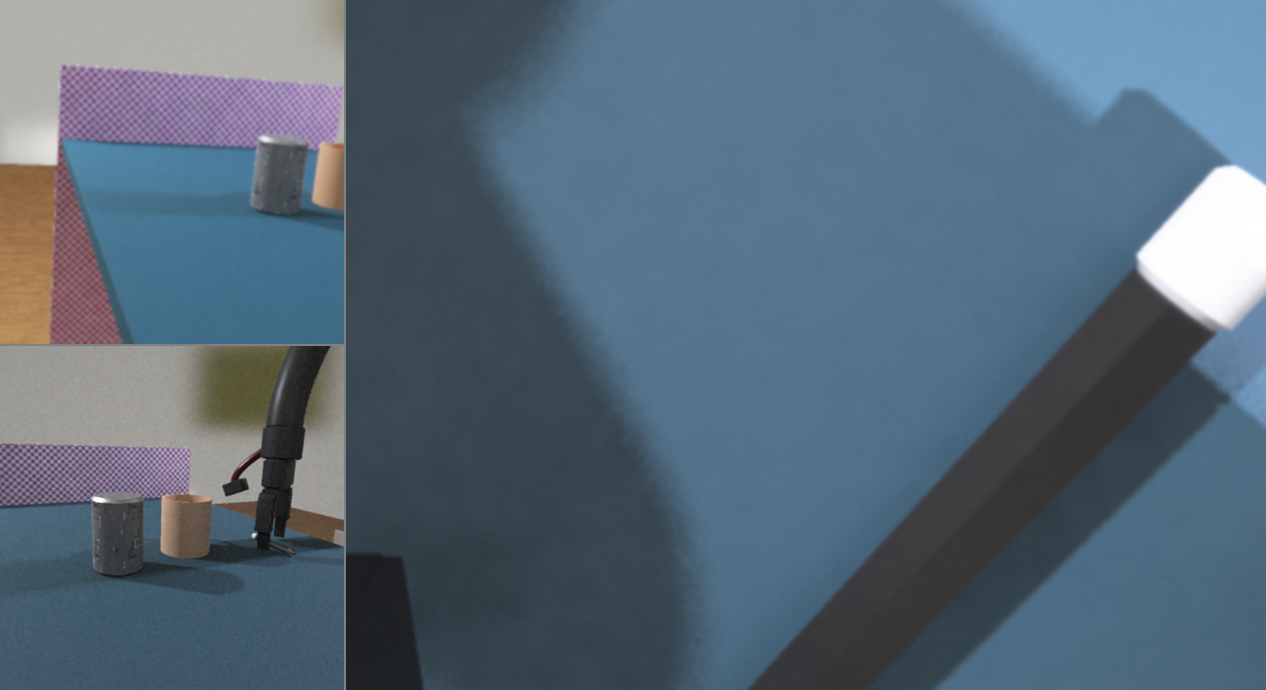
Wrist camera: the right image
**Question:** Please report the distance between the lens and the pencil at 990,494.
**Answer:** about 9.8 centimeters

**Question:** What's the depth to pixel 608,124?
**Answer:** about 9.3 centimeters

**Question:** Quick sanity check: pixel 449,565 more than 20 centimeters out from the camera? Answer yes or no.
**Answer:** no

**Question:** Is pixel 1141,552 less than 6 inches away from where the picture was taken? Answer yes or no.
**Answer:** yes

